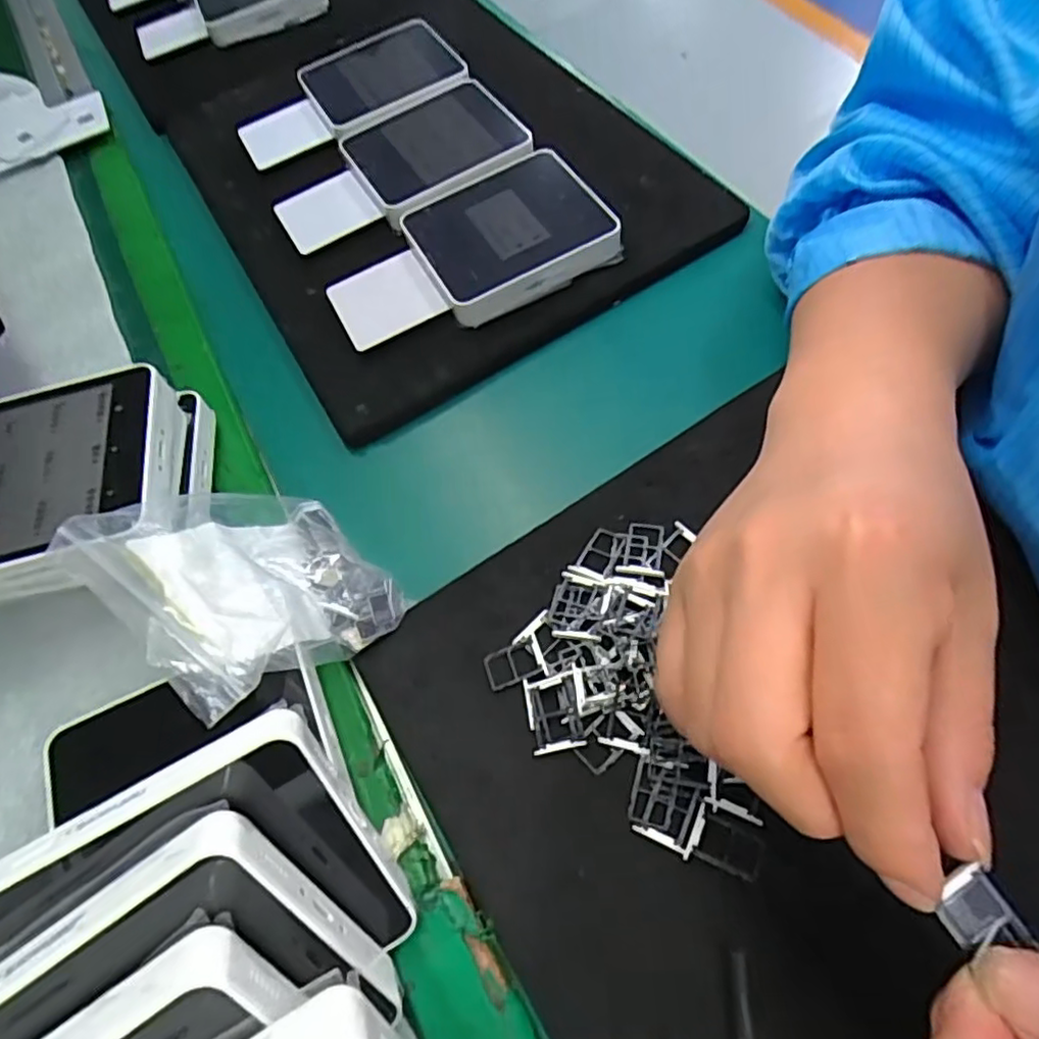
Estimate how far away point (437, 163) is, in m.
0.39
